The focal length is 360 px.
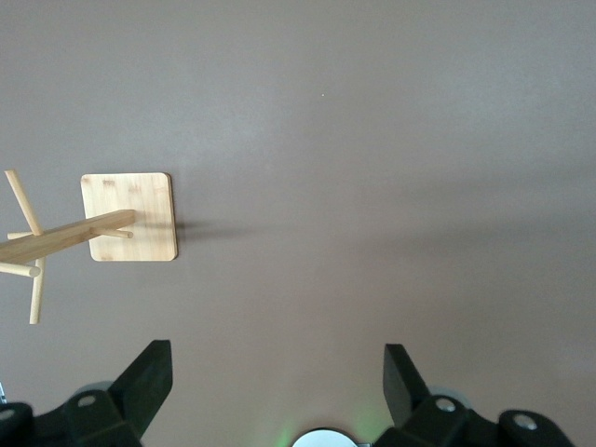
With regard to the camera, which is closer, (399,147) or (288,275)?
(399,147)

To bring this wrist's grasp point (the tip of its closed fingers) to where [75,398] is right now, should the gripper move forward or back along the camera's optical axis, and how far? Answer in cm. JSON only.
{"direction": "back", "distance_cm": 5.5}

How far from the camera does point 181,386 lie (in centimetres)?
71.5

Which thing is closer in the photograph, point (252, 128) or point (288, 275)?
point (252, 128)

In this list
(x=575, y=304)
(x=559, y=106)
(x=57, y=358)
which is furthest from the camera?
(x=57, y=358)

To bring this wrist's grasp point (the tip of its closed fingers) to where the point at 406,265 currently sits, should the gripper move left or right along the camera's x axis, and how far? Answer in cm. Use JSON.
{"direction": "right", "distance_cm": 19.8}

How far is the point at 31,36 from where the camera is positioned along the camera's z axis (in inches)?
23.66

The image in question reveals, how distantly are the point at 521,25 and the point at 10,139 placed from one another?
34.50 inches

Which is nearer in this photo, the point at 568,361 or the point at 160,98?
the point at 160,98

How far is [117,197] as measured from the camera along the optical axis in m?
0.637

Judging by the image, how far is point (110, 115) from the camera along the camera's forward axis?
0.619m

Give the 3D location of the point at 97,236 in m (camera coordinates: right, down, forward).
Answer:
(-0.295, 0.012, 0.520)

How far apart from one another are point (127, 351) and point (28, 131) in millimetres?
443

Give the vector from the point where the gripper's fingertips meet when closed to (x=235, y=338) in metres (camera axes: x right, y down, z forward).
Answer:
(-0.115, 0.149, 0.523)

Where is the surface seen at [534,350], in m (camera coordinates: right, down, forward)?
(0.428, 0.226, 0.656)

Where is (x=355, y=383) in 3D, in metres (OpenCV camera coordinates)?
(0.104, 0.299, 0.690)

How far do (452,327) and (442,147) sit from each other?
1.062ft

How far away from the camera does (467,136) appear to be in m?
0.592

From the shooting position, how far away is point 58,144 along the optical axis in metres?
0.634

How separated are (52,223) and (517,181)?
0.829 meters

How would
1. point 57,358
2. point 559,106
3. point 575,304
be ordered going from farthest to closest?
point 57,358 > point 575,304 > point 559,106

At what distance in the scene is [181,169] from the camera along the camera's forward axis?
0.630 metres

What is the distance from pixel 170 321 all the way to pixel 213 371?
0.128 m

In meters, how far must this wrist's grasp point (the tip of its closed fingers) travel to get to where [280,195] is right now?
0.480

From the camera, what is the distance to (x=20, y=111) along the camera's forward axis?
24.65 inches

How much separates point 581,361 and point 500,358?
14.4cm

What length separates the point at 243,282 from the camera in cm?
66.4
